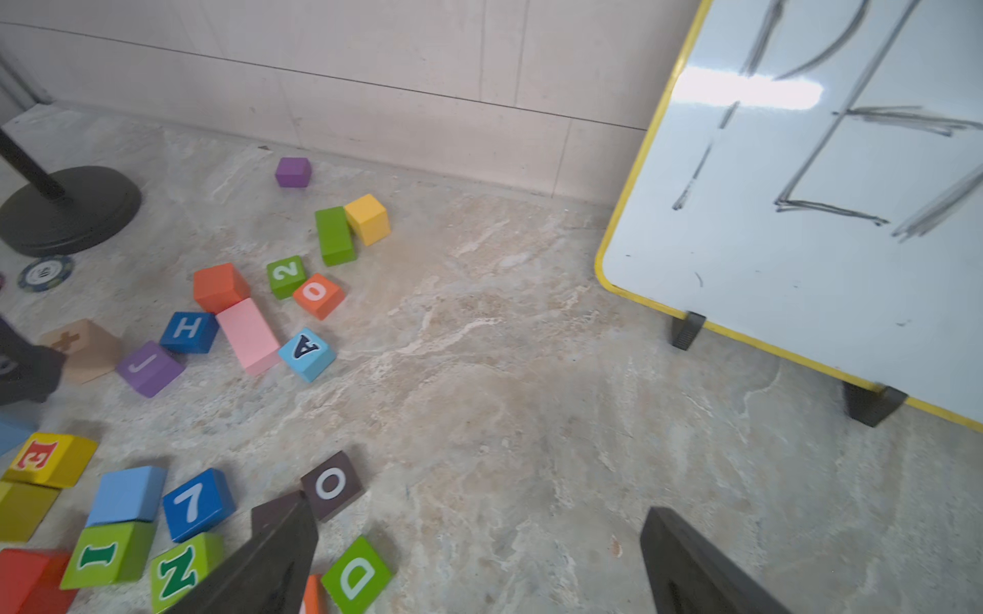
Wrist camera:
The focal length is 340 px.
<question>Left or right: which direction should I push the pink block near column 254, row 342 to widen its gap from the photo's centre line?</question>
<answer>left</answer>
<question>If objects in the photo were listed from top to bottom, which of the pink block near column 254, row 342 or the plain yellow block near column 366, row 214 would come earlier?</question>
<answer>the plain yellow block</answer>
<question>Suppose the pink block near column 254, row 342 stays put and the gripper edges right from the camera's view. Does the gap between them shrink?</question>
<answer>no</answer>
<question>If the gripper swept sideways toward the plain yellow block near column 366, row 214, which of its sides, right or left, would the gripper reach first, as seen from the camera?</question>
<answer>right</answer>
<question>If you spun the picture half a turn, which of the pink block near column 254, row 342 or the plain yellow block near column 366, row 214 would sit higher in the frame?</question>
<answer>the pink block</answer>
